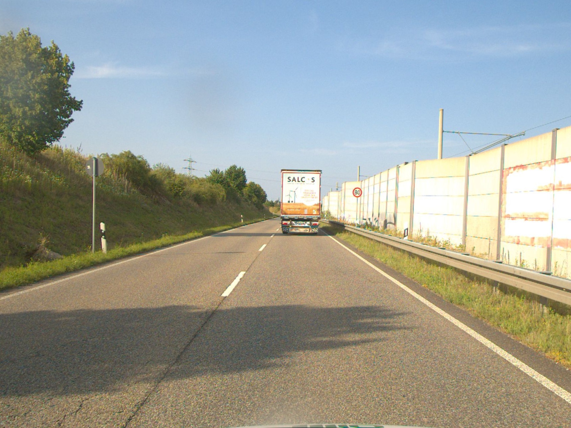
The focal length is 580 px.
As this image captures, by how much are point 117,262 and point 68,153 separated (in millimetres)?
24352

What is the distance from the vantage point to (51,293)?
1060 centimetres

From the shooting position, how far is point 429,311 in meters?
8.81

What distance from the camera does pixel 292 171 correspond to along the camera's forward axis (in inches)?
1420

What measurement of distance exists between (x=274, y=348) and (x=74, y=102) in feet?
92.8

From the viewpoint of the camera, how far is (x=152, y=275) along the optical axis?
13586 millimetres

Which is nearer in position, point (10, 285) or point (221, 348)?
point (221, 348)

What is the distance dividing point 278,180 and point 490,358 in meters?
30.4

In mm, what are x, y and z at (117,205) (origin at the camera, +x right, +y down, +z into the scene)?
(-9934, -498, 34597)

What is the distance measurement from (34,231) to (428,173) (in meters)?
21.8

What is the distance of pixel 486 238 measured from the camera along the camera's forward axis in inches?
1061

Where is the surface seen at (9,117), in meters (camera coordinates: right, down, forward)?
(-13.46, -4.48, 28.66)

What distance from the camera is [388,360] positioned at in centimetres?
597

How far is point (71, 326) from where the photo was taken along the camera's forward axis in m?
7.63

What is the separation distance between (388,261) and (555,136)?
26.4 feet

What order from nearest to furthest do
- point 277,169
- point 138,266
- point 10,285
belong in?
1. point 10,285
2. point 138,266
3. point 277,169

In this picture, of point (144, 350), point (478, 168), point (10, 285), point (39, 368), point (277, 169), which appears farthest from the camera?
point (277, 169)

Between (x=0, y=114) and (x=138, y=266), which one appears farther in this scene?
(x=0, y=114)

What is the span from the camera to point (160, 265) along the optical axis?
16.0 m

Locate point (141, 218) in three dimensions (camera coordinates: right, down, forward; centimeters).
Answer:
(-876, 27, 3544)

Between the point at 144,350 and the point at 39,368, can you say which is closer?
the point at 39,368

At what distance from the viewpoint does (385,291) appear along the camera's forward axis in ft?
36.7

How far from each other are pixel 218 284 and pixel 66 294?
304 centimetres
